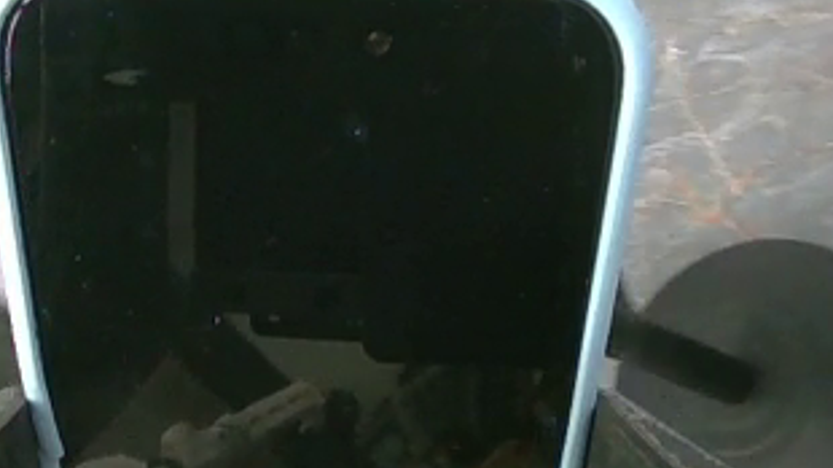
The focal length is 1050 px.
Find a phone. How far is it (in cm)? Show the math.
Position in the image: (313, 170)
Edge pixels: (21, 366), (599, 381)
Size in pixels = √((599 - 21)² + (381 - 366)²) = 578 px
Actual size ≈ 7.4 cm
Depth = focal length × actual size / size in pixels = 1050 × 7.4 / 578 = 13.4 cm
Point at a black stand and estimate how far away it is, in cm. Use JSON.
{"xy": [772, 353], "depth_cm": 36.0}
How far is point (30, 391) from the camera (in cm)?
13.7
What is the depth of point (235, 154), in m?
0.122
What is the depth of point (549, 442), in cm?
13.9
